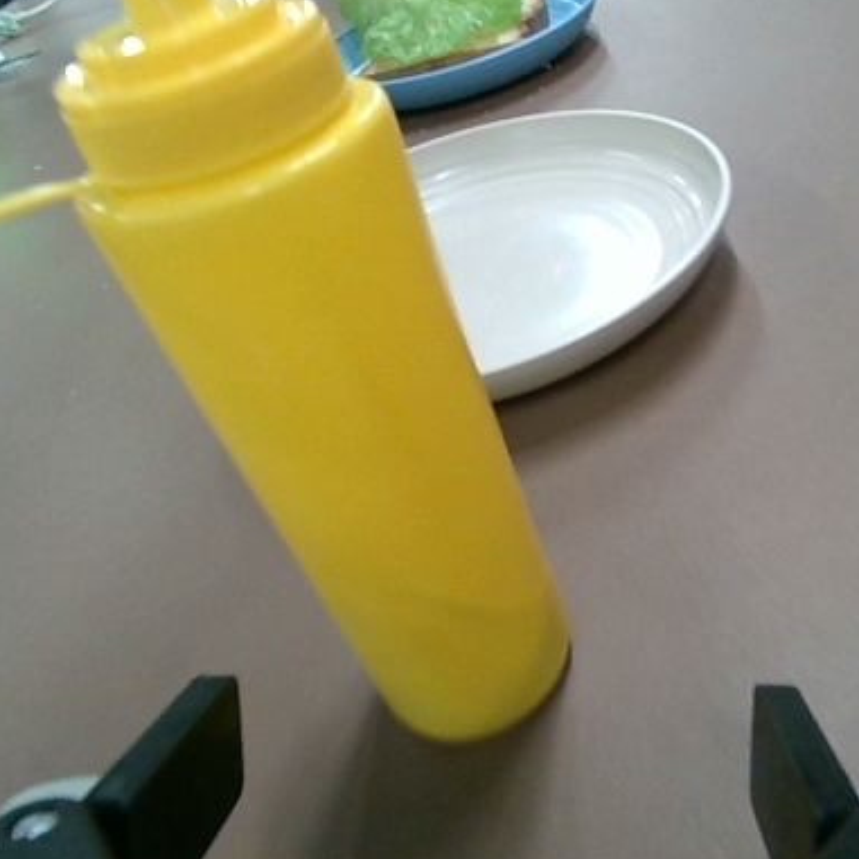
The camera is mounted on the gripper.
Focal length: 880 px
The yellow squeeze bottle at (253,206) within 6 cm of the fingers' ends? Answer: No.
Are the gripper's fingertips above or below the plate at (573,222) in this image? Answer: In the image, the gripper's fingertips are below the plate at (573,222).
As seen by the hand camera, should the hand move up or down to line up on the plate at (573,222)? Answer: It has to go up to point at the plate at (573,222).
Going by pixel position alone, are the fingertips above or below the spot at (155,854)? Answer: In the frame, the fingertips are above the spot at (155,854).
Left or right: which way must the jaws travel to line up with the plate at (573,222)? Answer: Right, no doubt.
